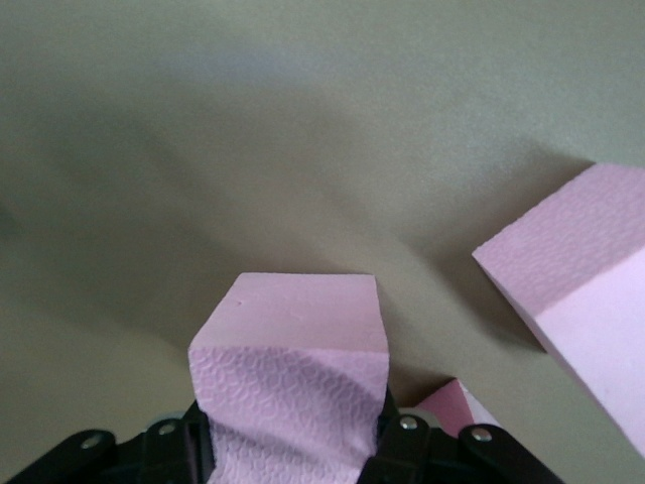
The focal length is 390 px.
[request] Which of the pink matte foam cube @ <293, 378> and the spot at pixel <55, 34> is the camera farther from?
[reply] the spot at pixel <55, 34>
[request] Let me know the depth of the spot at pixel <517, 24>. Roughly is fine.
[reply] roughly 0.14 meters
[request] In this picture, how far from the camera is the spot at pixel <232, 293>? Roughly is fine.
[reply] roughly 0.15 meters
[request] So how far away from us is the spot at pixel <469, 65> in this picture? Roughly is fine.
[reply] roughly 0.15 meters
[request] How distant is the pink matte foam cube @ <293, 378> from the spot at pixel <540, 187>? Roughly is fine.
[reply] roughly 0.12 meters
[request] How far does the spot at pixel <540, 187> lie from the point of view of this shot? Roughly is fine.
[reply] roughly 0.15 meters
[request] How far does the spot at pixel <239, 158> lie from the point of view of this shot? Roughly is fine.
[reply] roughly 0.16 meters
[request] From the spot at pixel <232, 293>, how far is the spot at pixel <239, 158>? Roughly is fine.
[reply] roughly 0.06 meters
